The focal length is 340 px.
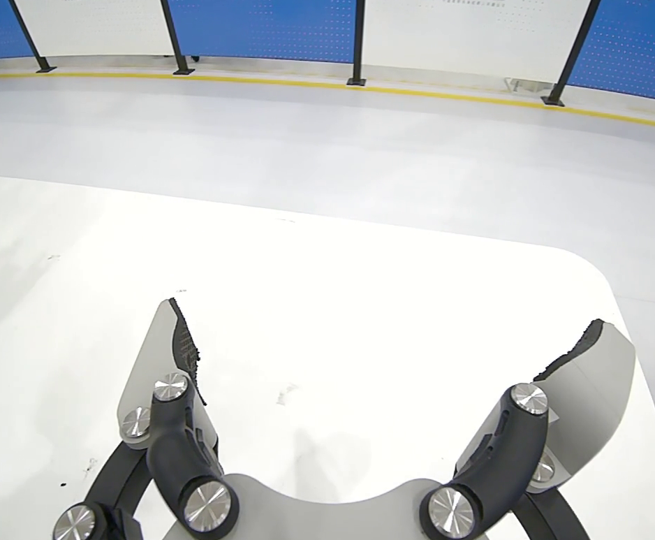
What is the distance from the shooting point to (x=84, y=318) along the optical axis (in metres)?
0.331

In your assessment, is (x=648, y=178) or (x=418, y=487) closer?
(x=418, y=487)

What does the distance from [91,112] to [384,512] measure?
2.755 m

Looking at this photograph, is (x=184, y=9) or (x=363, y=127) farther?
(x=184, y=9)

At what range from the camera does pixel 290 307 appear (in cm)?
33.0

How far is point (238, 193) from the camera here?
1536mm

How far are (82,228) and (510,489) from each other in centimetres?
50.3

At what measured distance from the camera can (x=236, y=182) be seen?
1.589 m

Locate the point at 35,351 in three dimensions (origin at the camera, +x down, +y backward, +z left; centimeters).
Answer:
(7.4, -30.7, 26.5)

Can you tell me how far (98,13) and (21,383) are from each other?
3.070 m

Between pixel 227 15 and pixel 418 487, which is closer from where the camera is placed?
pixel 418 487

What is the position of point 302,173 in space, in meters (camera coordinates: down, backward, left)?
(-0.455, -1.626, 0.131)

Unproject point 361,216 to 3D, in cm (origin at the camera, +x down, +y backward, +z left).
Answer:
(-22.2, -140.7, -12.7)

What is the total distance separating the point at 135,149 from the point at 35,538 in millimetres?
1987

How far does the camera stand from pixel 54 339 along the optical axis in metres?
0.316

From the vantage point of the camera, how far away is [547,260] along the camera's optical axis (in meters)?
0.357

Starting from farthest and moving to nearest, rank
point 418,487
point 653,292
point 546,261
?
point 653,292, point 546,261, point 418,487

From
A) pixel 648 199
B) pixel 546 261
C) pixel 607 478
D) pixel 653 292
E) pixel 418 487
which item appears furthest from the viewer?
pixel 648 199

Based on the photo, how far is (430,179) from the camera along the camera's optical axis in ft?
5.225

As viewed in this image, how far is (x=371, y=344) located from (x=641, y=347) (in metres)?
1.221

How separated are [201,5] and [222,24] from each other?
0.529 feet

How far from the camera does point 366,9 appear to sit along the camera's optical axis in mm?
2054

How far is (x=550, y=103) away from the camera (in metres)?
2.176
